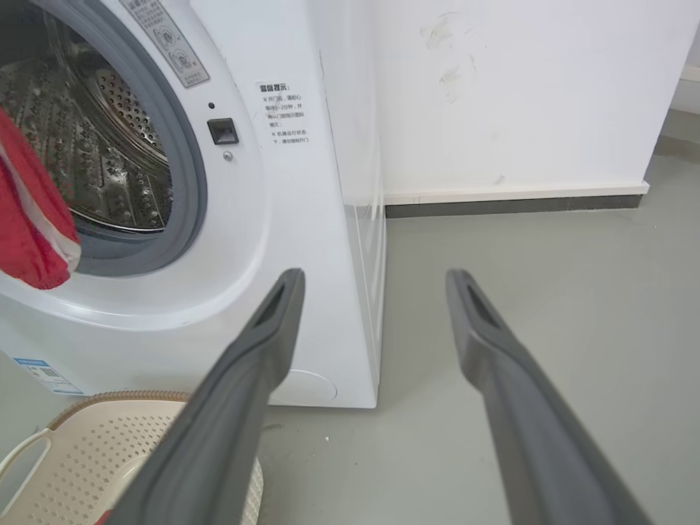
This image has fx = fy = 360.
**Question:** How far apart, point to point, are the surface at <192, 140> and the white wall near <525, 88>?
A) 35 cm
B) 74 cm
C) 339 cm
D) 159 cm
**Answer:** B

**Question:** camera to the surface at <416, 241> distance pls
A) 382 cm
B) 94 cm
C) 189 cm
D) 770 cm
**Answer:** B

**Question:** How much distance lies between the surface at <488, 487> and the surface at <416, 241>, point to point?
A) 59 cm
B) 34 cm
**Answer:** A

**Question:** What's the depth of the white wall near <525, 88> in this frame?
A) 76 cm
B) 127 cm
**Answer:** A

